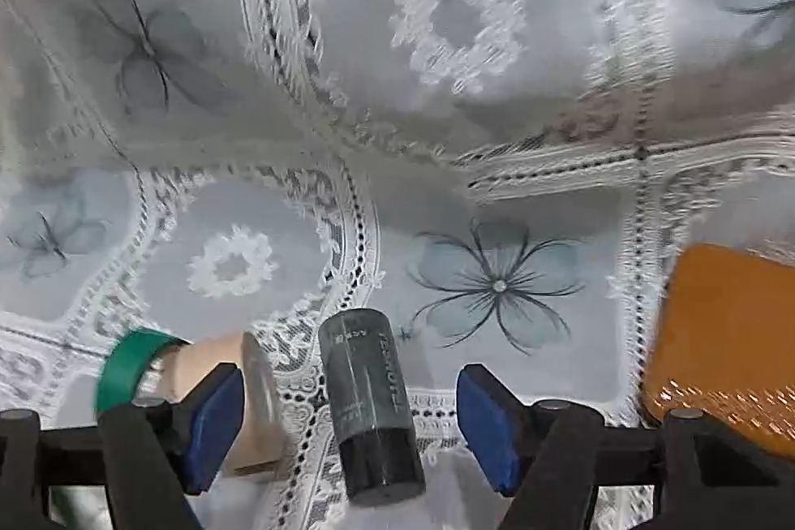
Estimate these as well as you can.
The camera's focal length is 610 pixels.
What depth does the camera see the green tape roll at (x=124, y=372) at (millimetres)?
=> about 205 mm
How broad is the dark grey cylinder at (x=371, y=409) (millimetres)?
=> about 27 mm
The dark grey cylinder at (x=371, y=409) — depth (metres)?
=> about 0.199 m
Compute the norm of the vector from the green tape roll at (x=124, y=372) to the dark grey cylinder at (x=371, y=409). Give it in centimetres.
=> about 9.0 cm
